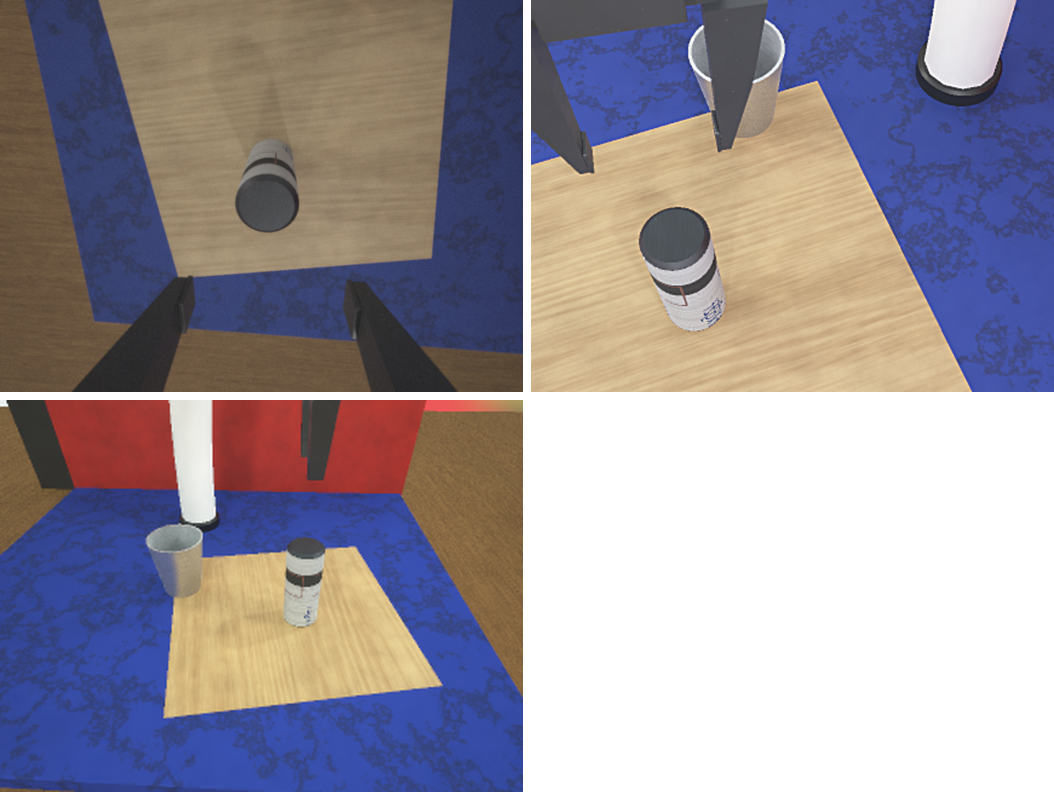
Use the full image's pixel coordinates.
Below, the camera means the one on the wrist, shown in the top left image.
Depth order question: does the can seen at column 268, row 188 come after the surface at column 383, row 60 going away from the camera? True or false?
false
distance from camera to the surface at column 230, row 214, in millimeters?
411 mm
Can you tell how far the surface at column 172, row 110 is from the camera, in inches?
14.3 in
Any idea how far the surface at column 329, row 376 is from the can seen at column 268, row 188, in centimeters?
148.1 cm
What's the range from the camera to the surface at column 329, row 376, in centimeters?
143.7 cm
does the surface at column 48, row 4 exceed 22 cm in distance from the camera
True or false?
true
